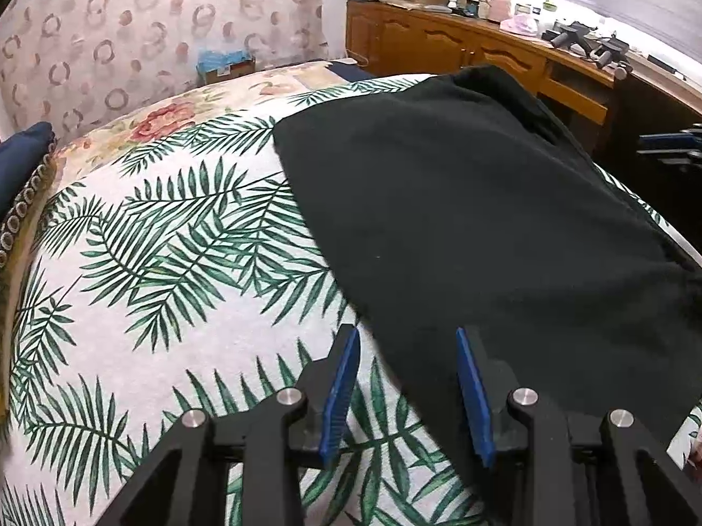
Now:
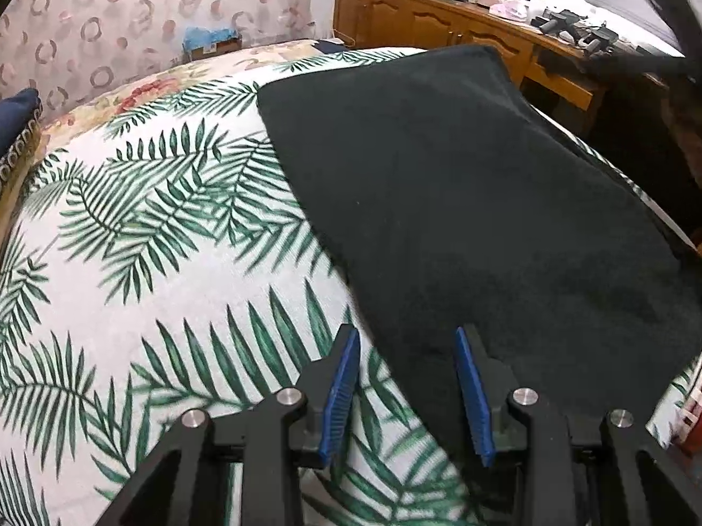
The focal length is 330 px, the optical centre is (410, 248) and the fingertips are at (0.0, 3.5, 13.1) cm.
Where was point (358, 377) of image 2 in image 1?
[386, 425]
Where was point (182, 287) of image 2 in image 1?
[211, 336]
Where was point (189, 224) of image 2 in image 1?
[213, 272]
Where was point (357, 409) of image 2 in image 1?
[386, 455]
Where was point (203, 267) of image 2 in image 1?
[231, 317]
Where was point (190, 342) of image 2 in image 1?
[221, 392]
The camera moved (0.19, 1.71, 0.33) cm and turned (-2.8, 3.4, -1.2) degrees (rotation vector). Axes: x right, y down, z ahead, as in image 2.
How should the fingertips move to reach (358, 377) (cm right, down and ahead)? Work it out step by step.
Match in image 1: (386, 425)
Lens distortion: too large to triangulate
Depth ≈ 12.8 cm
Right of the camera ≈ -2.2 cm
Down from the camera ≈ 5.3 cm
Offset = (right, down, depth) - fingertips = (-2.2, 5.3, 12.8) - (0.0, 3.5, 13.1) = (-2.2, 1.8, -0.3) cm
Between the fingers? maybe
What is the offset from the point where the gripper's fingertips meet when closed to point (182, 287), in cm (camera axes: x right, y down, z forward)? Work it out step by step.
Match in image 1: (211, 336)
Lens distortion: too large to triangulate
Depth ≈ 13.5 cm
Right of the camera ≈ -11.4 cm
Down from the camera ≈ 1.9 cm
Offset = (right, down, depth) - fingertips = (-11.4, 1.9, 13.5) - (0.0, 3.5, 13.1) = (-11.4, -1.6, 0.4) cm
Between the fingers? no
